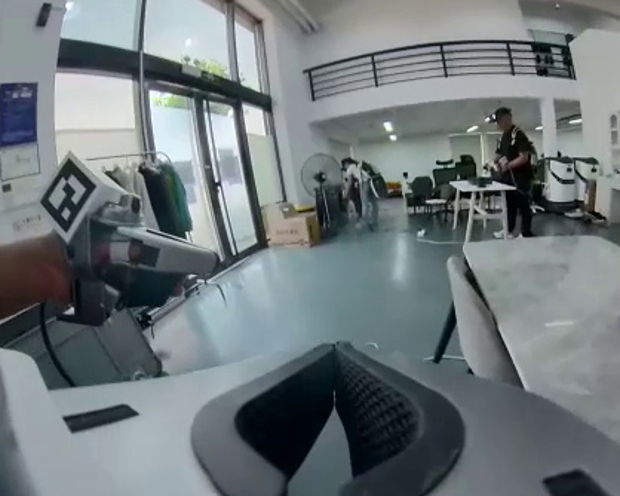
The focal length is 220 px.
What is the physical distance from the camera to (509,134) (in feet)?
6.156

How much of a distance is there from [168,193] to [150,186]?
156mm

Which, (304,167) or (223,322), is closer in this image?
(223,322)

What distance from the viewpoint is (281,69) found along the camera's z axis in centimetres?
355.1

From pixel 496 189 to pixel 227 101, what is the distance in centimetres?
370.2

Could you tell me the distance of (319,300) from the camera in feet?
6.386

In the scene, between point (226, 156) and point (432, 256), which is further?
point (226, 156)

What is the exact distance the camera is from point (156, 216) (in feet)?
5.477

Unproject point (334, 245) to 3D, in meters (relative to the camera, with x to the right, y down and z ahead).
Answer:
(0.362, -0.031, 3.308)

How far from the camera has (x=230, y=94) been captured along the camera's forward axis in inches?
111.03

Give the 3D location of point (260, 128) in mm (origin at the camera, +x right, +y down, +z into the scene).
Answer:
(-977, -2228, 3864)

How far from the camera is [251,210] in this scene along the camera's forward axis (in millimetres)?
3487

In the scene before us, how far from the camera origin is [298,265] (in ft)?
9.305

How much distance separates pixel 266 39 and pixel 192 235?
157.48 inches

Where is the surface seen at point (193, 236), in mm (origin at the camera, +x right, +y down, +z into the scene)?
(-1414, -121, 2592)

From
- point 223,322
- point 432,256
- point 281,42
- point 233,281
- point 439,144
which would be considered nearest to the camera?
point 223,322

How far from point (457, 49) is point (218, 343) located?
6.115 meters

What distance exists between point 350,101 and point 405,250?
11.581ft

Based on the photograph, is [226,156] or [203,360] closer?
[203,360]

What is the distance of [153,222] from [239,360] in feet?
3.956

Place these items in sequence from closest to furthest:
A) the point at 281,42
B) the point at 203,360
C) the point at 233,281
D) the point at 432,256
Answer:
the point at 203,360 < the point at 432,256 < the point at 233,281 < the point at 281,42

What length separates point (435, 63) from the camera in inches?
128.14

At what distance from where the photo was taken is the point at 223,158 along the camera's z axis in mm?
2936
